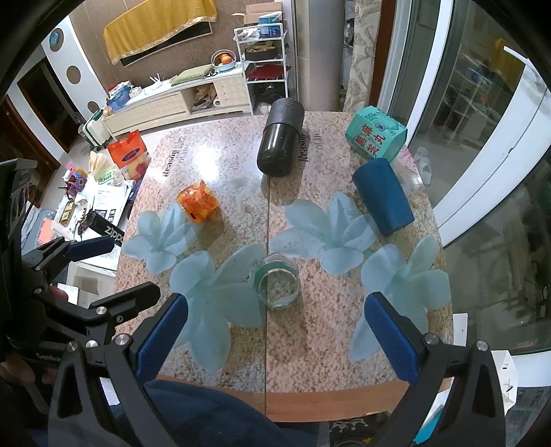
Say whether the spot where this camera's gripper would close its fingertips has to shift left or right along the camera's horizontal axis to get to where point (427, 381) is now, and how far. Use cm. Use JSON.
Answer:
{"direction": "right", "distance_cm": 4.9}

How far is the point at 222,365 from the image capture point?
0.27 metres

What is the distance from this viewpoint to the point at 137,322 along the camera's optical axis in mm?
303

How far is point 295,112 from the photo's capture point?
14.96 inches

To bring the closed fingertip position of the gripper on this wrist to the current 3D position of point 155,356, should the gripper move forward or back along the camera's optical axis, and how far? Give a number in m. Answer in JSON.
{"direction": "back", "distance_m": 0.061}

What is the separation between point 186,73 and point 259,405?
2157 mm

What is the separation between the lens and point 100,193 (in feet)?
2.48

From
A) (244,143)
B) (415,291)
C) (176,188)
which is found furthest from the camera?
(244,143)

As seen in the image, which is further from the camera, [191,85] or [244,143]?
[191,85]

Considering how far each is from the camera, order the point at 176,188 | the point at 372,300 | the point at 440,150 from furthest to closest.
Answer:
the point at 440,150, the point at 176,188, the point at 372,300

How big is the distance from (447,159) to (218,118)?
80.77 inches

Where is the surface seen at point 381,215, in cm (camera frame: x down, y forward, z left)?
(-2.8, 30.7, -16.7)

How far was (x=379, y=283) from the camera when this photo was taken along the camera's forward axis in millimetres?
300

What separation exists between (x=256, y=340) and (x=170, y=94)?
2.00 m

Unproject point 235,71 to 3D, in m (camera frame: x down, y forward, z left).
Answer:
(-1.294, 1.293, 0.332)

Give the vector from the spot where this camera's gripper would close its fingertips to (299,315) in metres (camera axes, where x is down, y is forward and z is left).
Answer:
(0.085, 0.165, -0.031)

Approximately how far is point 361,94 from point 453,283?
138.5 centimetres

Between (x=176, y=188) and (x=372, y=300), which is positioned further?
(x=176, y=188)

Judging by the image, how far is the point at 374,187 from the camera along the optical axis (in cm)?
30.7

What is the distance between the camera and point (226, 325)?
0.30m

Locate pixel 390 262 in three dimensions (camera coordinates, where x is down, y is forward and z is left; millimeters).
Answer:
(49, 312, -188)

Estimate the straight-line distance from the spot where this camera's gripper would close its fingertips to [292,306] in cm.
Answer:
18.8

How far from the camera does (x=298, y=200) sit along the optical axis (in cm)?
37.3

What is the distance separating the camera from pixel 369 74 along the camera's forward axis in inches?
40.42

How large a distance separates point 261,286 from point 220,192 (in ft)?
0.65

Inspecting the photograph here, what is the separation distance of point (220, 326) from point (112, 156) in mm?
881

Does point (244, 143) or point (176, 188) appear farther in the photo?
point (244, 143)
